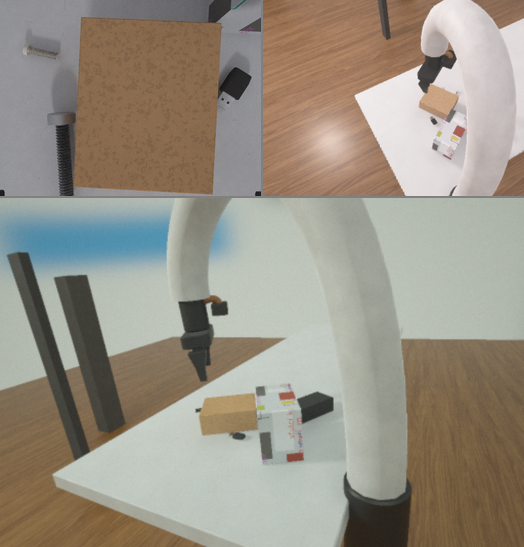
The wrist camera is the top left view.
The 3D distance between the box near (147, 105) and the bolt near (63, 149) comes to 3.2 inches.
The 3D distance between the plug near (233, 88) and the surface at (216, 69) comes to 1.8 inches.
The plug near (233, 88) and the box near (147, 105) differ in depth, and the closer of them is the box.
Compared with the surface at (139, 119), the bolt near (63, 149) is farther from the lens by 1.2 inches.
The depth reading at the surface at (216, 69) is 7.5 inches.
